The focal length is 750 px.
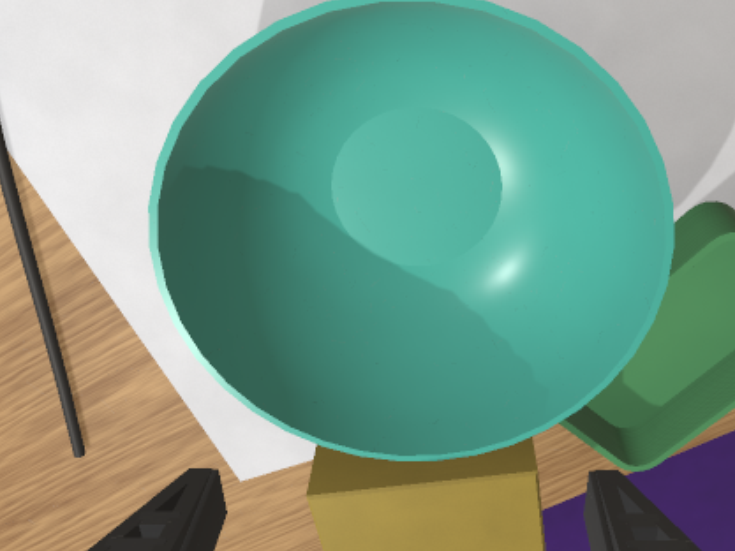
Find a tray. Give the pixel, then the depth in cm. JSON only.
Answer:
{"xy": [705, 342], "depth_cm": 35.2}

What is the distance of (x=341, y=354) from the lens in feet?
1.100

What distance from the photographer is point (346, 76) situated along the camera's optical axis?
0.294 meters

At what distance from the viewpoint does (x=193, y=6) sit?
30.1 cm

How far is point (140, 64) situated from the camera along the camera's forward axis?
1.029ft

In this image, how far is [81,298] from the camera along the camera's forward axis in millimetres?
372

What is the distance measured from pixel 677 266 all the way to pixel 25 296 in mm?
300

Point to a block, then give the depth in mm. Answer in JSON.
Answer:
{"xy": [427, 516], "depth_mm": 310}

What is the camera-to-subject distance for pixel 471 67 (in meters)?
0.287

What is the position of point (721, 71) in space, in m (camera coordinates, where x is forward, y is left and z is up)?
(0.293, -0.143, 0.083)

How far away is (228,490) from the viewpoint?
427 mm

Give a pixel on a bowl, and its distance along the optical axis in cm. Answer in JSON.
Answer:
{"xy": [411, 226], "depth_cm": 33.4}

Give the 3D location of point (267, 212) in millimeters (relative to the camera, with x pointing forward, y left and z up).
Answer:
(321, 42, 26)

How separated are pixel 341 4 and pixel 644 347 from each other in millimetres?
226

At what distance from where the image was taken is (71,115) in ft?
1.071
